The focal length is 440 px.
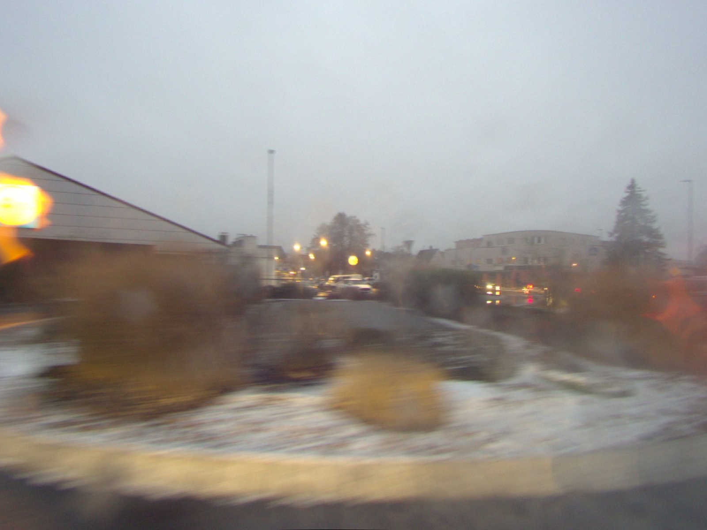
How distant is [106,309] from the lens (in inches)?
173

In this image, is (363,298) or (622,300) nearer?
(622,300)

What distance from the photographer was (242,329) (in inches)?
187

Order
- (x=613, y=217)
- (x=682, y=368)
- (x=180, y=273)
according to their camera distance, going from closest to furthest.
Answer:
(x=180, y=273) < (x=682, y=368) < (x=613, y=217)

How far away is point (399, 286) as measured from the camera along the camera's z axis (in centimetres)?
1250

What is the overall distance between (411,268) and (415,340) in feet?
22.7

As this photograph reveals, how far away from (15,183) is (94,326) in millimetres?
27071

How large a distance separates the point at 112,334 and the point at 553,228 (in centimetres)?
8509

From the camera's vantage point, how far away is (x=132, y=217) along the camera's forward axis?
2779 centimetres

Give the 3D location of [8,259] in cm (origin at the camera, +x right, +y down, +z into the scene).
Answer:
(-1472, -25, 1792)

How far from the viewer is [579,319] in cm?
766

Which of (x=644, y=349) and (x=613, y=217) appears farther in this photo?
(x=613, y=217)

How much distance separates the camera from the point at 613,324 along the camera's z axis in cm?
699

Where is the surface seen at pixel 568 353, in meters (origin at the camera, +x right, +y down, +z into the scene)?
(2.64, 1.05, 5.48)

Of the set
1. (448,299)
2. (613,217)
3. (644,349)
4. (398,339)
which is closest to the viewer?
(398,339)

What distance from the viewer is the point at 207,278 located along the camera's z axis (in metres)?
4.24

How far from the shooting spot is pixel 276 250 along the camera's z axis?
38304mm

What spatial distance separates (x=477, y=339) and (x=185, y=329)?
3545mm

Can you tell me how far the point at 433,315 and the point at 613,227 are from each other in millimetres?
58989

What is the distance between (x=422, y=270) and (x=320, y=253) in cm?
5095

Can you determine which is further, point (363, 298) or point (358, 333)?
point (363, 298)

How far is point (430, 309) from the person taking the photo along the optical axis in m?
9.74

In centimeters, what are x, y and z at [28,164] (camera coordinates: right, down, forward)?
(-1941, -579, 2519)
